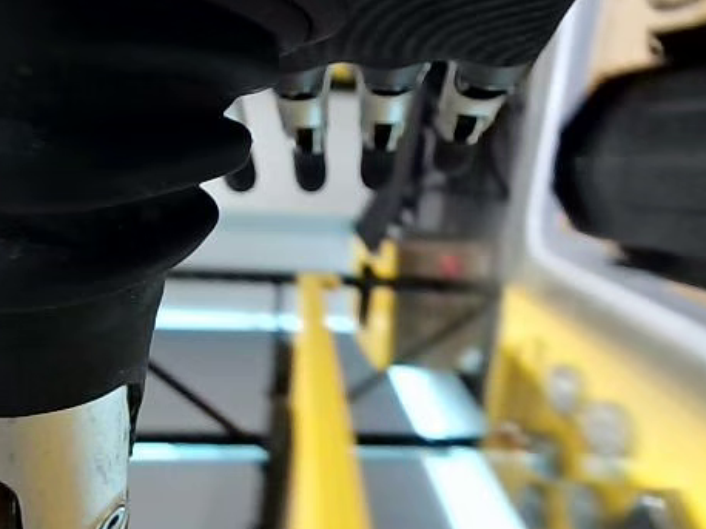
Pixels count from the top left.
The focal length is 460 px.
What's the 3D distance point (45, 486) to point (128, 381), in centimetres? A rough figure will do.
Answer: 2
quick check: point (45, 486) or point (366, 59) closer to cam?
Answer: point (45, 486)
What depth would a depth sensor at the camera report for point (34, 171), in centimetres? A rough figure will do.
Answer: 4
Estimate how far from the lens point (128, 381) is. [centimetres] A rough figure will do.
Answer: 8
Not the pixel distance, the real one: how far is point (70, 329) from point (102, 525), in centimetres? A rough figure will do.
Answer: 5
